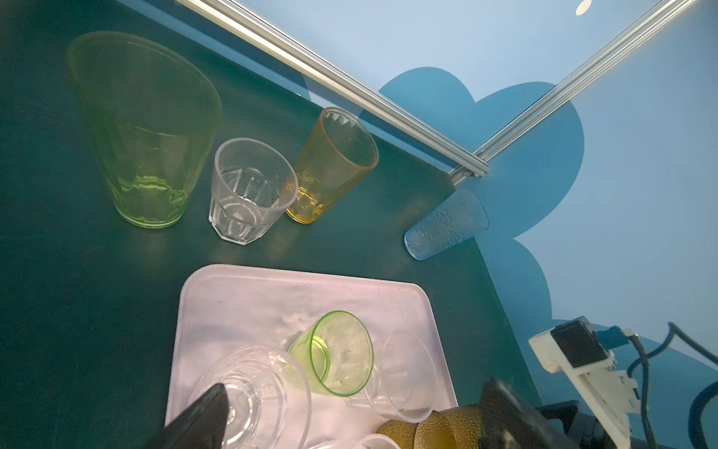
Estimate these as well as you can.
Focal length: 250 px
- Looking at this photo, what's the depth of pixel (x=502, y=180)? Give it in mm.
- approximately 695 millimetres
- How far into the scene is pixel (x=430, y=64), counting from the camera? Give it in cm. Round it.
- approximately 50 centimetres
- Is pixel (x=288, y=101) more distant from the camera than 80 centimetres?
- no
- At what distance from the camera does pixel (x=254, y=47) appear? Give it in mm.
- approximately 409 millimetres
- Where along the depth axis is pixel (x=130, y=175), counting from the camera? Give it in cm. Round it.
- approximately 18 centimetres
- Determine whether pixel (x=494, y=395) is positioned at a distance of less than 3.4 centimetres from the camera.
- no
